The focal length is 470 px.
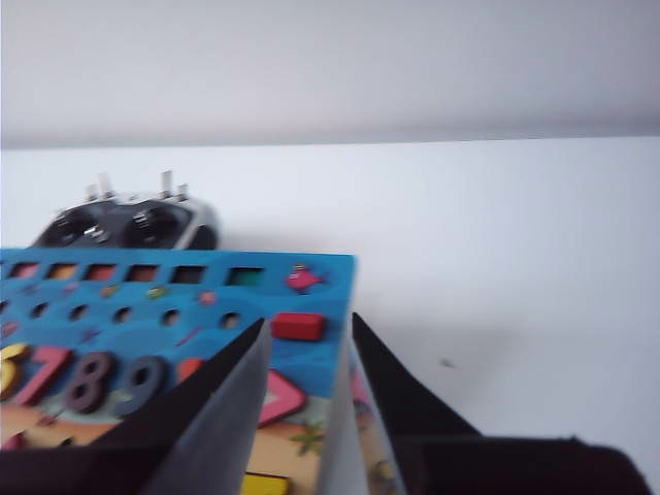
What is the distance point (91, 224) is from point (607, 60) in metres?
0.498

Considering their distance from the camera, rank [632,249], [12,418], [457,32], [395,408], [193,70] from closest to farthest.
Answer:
[395,408], [12,418], [632,249], [457,32], [193,70]

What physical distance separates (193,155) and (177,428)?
56.9 centimetres

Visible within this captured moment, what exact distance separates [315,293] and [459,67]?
1.026ft

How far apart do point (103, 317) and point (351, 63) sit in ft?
1.156

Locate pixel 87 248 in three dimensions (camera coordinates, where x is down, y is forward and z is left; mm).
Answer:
(2, 377, 199)

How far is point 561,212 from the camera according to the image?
0.413 metres

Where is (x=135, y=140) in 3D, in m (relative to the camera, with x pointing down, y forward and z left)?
(-0.145, 0.647, 0.275)

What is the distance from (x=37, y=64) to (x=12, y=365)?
0.441 meters

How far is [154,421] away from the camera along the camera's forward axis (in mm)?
70

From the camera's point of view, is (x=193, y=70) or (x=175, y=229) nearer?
(x=175, y=229)

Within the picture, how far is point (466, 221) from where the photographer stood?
42.5 cm

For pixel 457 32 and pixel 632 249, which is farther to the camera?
pixel 457 32

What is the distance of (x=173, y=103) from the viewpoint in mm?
592

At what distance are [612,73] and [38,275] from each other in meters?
0.543

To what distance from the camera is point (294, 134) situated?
58.6 centimetres

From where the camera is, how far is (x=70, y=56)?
1.874 ft

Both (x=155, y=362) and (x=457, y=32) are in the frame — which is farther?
(x=457, y=32)

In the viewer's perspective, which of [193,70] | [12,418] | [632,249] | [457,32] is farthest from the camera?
[193,70]

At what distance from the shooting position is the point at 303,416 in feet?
0.884

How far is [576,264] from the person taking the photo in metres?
0.367

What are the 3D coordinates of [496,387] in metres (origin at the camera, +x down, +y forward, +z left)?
(0.091, 0.303, -0.103)

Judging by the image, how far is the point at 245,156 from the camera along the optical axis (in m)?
0.577
